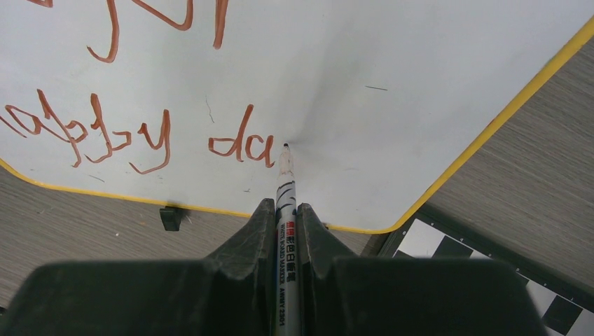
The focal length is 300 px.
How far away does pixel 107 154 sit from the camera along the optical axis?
22.2cm

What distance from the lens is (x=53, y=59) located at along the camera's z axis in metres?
0.149

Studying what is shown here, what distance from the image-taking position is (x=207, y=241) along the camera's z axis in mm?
317

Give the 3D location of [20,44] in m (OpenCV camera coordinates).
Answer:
(-0.130, -0.061, 0.143)

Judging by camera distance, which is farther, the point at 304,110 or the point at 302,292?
the point at 304,110

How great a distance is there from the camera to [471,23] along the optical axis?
0.383 ft

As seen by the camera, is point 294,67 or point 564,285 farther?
point 564,285

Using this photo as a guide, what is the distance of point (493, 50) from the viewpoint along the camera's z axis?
125 millimetres

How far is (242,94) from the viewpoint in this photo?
158mm

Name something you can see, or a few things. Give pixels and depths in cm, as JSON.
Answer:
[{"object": "white marker", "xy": [285, 189], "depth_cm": 14.5}]

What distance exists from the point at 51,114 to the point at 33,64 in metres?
0.044

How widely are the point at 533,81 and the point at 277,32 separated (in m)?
0.116

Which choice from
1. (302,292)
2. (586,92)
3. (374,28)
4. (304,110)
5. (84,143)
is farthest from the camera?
(586,92)

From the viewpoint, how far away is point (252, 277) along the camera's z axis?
2.46 inches

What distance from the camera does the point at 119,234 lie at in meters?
0.313

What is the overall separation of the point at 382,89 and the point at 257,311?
0.118 meters

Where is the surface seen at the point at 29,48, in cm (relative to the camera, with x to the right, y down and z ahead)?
(-12.7, -5.9, 14.4)

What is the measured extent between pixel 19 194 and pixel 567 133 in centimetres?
56.4
